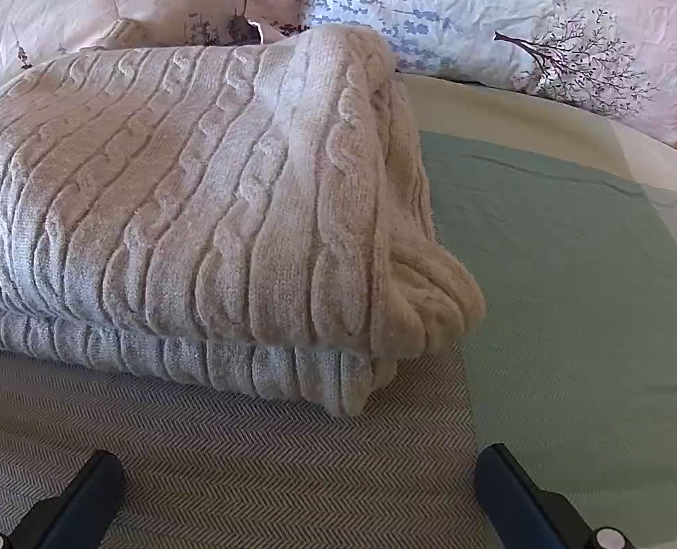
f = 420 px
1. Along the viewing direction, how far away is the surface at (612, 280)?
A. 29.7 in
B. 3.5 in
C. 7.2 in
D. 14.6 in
C
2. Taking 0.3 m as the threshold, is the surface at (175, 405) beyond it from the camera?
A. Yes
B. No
B
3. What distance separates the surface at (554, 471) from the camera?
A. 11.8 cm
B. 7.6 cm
A
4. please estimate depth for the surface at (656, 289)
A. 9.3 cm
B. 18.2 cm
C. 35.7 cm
B
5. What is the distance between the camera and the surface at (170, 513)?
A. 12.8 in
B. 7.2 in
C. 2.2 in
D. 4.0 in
D
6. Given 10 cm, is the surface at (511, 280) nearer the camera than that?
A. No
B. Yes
A
